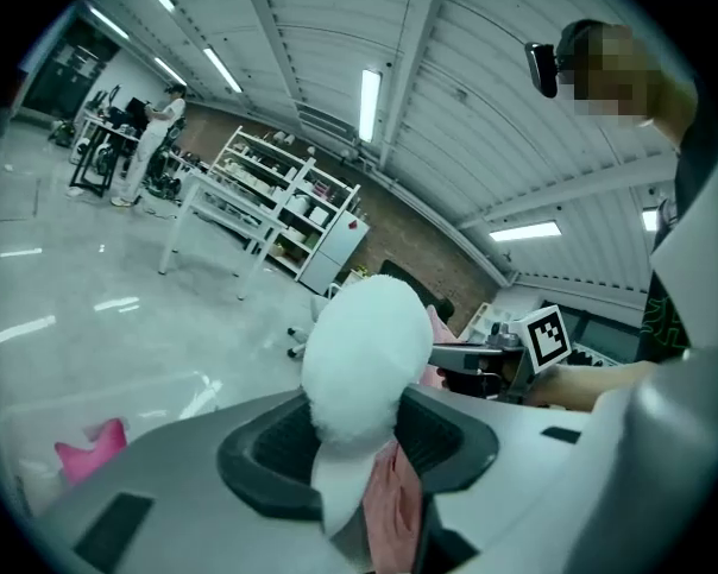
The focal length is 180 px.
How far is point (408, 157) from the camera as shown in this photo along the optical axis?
2700 mm

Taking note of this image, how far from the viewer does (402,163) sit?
2.947 metres

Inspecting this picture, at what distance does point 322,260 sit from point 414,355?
312.3 centimetres

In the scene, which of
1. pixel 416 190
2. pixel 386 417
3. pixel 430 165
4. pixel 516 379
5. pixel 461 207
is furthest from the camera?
pixel 416 190

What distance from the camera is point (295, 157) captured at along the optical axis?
2835mm

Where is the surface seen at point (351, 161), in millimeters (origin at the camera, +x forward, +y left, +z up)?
(3255, 151, 2566)

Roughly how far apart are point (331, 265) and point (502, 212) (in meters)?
2.861

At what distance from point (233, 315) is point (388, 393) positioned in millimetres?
1534

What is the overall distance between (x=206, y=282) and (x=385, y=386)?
6.068ft

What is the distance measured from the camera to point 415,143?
2.292 meters

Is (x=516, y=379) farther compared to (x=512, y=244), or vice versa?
(x=512, y=244)

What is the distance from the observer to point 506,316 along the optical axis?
2.910m

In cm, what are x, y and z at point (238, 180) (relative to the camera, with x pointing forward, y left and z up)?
(288.4, 236.5, 214.5)

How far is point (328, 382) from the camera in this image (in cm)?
7.7

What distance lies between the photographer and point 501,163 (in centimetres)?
162.8

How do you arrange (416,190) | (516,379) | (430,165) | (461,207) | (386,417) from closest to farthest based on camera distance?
(386,417) < (516,379) < (430,165) < (461,207) < (416,190)

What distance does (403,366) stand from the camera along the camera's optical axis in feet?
0.269

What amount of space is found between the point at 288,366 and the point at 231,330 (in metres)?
0.474

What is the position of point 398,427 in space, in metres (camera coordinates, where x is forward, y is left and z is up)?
(0.082, -0.022, -0.078)

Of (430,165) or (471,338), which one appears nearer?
(430,165)

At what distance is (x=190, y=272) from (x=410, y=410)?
76.24 inches

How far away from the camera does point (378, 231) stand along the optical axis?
144.27 inches

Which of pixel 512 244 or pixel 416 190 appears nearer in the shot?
pixel 512 244
